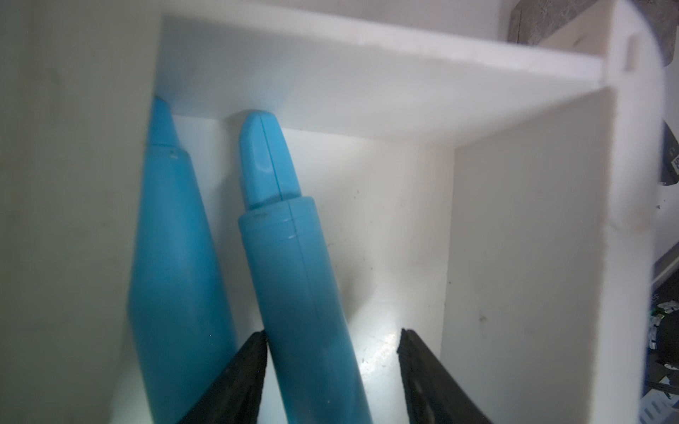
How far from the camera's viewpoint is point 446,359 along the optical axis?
5.37 inches

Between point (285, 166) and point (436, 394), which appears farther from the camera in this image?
point (285, 166)

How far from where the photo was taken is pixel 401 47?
0.061 metres

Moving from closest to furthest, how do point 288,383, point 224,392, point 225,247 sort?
point 224,392 < point 288,383 < point 225,247

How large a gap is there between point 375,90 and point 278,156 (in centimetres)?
4.1

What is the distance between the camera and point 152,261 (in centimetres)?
8.3

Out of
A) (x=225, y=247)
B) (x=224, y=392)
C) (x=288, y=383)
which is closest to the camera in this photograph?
(x=224, y=392)

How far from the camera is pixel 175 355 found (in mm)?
83

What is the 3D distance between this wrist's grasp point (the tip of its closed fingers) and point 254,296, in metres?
0.044

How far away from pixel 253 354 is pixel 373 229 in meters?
0.075

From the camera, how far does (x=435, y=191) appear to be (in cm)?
12.7

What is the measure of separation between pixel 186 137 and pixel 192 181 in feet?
0.078

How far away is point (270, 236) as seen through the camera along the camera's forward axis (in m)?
0.084

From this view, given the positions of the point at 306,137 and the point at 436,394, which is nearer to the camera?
the point at 436,394

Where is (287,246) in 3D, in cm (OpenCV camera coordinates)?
(-1.7, 1.2, 8.4)

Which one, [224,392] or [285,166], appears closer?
[224,392]

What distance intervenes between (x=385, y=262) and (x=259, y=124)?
3.48 inches

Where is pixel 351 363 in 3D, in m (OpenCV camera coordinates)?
(0.006, 0.055, 0.090)

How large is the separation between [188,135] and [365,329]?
0.417ft

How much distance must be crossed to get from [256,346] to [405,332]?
5.5 cm

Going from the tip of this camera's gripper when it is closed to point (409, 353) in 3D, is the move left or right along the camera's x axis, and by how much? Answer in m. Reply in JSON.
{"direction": "right", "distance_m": 0.026}

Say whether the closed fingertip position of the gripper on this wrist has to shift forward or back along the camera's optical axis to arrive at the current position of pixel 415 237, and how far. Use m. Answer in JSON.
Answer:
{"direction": "forward", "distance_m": 0.032}

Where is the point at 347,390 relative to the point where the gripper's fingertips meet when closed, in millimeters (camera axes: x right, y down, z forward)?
(4, 11, -9)

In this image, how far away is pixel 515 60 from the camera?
6.5 centimetres

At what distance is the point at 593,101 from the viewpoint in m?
0.069

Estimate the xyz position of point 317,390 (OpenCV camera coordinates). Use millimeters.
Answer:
(-6, 60, 84)

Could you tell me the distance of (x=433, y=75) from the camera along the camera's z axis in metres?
0.069
